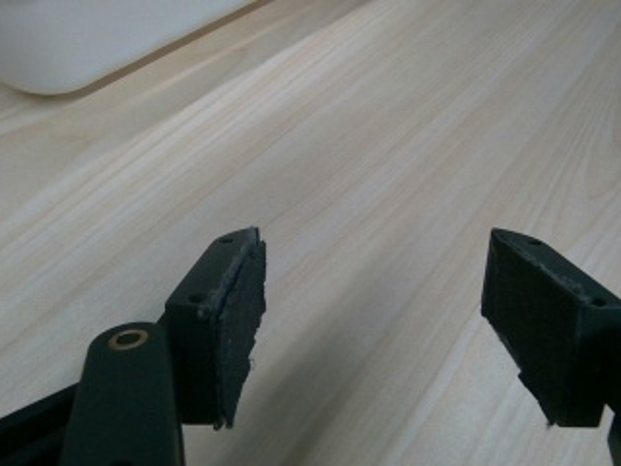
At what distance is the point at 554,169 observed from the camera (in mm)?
193

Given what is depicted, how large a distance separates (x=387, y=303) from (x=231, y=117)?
4.06 inches

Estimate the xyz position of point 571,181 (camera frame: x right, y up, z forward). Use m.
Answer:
(0.124, 0.024, 0.191)

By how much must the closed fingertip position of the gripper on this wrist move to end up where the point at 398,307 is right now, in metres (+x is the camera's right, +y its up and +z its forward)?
(0.016, -0.020, 0.042)

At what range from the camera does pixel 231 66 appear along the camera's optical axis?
19.9 cm

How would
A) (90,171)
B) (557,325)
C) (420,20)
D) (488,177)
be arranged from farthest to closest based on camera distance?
(420,20)
(488,177)
(90,171)
(557,325)

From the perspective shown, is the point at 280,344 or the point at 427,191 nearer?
the point at 280,344

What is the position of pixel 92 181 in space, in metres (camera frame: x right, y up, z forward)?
(-0.082, 0.019, 0.164)

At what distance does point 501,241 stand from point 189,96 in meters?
0.150

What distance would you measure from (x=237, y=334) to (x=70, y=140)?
0.441 feet

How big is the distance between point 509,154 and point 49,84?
197 mm

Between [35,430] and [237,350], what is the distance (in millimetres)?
31

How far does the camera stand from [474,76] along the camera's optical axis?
0.216 metres

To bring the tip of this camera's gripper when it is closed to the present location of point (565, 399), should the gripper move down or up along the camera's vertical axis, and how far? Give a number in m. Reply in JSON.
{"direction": "down", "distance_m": 0.021}

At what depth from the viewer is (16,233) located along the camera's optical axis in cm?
15.2

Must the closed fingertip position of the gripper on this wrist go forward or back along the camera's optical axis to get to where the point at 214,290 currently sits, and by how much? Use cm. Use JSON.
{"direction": "back", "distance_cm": 4.0}

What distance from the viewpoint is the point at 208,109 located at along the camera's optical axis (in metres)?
0.186

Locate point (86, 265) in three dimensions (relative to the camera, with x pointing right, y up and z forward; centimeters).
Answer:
(-7.7, -1.1, 15.0)

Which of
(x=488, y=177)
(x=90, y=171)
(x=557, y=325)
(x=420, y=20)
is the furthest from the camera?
(x=420, y=20)

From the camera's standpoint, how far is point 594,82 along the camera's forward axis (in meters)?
0.226

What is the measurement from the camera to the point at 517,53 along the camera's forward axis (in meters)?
0.229

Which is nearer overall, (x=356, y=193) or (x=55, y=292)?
(x=55, y=292)

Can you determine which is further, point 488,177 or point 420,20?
point 420,20

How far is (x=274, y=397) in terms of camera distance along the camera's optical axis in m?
0.137

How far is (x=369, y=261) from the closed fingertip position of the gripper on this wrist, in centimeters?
5.0

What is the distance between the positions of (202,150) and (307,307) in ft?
0.257

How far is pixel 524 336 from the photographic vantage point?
80mm
